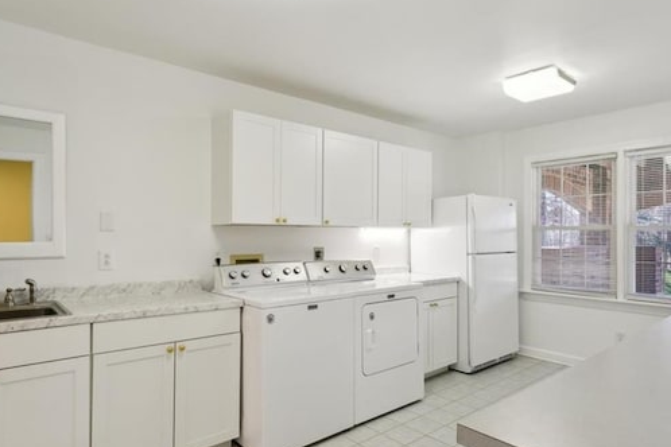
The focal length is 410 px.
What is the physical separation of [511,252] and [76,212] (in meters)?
3.81

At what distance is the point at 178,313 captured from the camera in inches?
87.7

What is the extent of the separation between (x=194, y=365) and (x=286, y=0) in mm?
2008

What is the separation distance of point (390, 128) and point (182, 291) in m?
2.59

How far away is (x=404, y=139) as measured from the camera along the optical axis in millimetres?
4362

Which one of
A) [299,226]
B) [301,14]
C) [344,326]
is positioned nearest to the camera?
[301,14]

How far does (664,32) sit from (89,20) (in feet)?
10.7

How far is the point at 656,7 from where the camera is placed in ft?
6.91

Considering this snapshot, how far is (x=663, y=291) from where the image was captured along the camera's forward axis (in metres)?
3.57

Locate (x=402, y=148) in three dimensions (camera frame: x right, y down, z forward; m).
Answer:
(0.64, -0.70, 3.86)

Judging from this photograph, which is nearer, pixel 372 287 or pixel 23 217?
pixel 23 217

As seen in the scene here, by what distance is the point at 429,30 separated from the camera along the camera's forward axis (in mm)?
2386

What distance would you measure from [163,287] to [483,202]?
289 centimetres

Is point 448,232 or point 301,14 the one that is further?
point 448,232

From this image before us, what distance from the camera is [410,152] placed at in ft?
12.9

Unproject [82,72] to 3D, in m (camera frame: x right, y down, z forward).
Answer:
(-1.52, -0.91, 2.55)

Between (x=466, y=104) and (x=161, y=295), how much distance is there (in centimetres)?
296

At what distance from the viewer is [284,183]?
299 cm

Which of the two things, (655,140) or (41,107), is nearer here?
(41,107)

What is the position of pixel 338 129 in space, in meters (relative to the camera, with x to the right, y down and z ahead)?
(0.04, -0.85, 3.78)

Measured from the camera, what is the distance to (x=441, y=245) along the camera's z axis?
4.04 metres

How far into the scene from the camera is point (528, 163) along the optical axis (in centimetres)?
438

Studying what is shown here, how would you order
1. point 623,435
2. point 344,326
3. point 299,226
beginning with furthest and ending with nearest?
point 299,226 > point 344,326 > point 623,435
